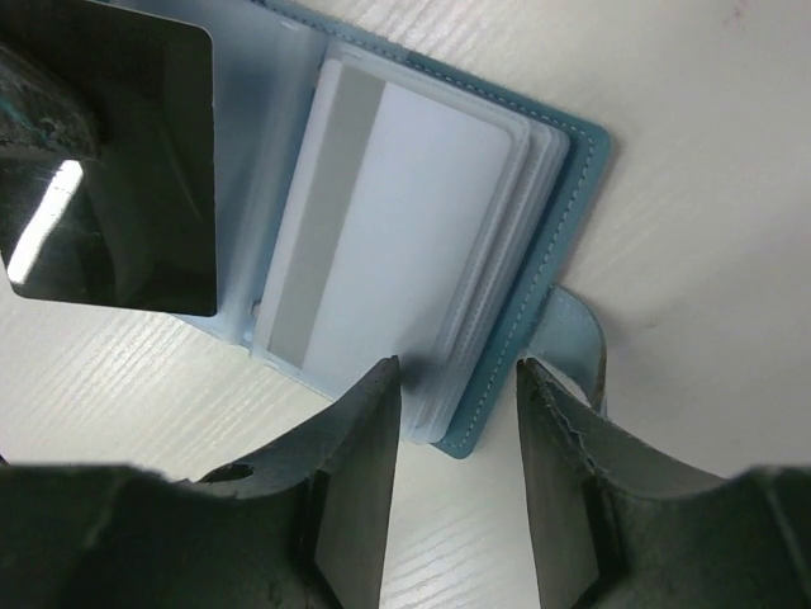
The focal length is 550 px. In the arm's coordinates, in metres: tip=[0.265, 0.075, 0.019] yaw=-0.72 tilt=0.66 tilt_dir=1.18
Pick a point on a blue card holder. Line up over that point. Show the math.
Blue card holder: at (274, 38)
Where the gripper would land: (460, 363)
Error right in the picture ≈ -0.051 m
Error up in the picture ≈ 0.086 m
Picture right, in the arm's axes = (cos(yaw), sin(yaw)) = (cos(-0.72), sin(-0.72)) = (0.752, -0.659)
Picture up, in the arm's axes = (-sin(yaw), cos(yaw)) = (0.659, 0.752)
Move = error right × picture right + error up × picture up = -0.051 × (0.752, -0.659) + 0.086 × (0.659, 0.752) = (0.018, 0.098) m
Target = tip + move = (0.265, 0.075) + (0.018, 0.098) = (0.283, 0.173) m
Distance to move = √(0.018² + 0.098²) = 0.100 m
Lined up to begin with (within 0.02 m)? 0.100 ≥ 0.02, so no
